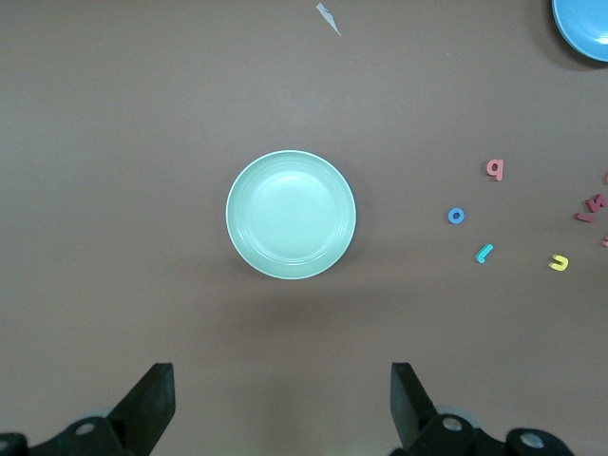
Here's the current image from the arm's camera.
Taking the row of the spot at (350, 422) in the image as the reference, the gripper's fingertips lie above it.
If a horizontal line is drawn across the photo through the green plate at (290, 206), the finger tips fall below it.
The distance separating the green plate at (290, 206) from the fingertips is 425 millimeters.
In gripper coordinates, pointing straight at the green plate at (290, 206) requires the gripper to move up.
